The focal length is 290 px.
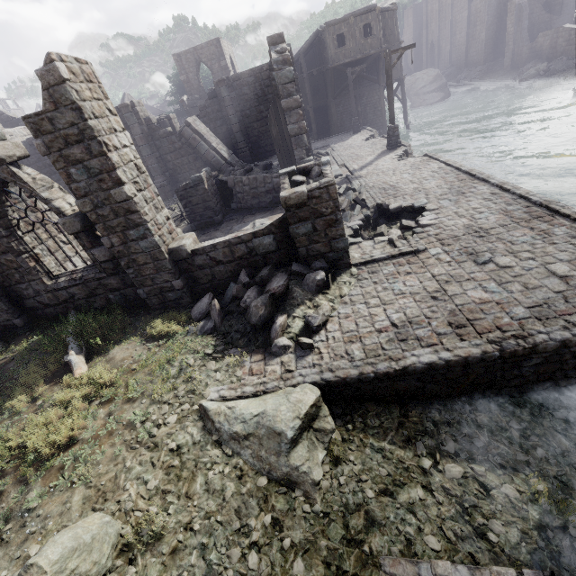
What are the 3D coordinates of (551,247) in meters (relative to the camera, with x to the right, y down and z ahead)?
(5.87, -0.89, 6.42)

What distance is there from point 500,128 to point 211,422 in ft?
95.9

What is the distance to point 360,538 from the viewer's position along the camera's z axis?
11.8 feet

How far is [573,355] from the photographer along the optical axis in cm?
465

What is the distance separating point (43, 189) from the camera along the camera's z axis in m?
7.24

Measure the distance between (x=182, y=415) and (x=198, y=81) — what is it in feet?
135

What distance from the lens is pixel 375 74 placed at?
28.4 meters

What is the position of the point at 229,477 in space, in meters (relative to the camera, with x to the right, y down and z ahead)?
(-0.86, 2.75, 4.19)

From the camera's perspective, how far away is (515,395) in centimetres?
522

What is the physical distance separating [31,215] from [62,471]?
31.2 ft

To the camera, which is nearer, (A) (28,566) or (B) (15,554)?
(A) (28,566)

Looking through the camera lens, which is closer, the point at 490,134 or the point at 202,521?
the point at 202,521

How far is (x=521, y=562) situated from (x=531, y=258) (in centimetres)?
547

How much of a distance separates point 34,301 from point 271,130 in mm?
13276

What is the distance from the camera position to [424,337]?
17.6 ft

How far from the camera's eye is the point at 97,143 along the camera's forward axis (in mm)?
6168

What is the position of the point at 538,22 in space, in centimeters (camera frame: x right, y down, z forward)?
(3022, -3206, 3472)

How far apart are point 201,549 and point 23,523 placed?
2712mm

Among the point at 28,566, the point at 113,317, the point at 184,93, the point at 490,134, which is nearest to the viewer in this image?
the point at 28,566

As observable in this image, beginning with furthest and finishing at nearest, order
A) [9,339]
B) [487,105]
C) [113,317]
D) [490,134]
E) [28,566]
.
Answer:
[487,105]
[490,134]
[9,339]
[113,317]
[28,566]

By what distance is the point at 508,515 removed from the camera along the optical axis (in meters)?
3.88

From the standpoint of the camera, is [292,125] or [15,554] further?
[292,125]

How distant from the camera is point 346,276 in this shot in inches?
299
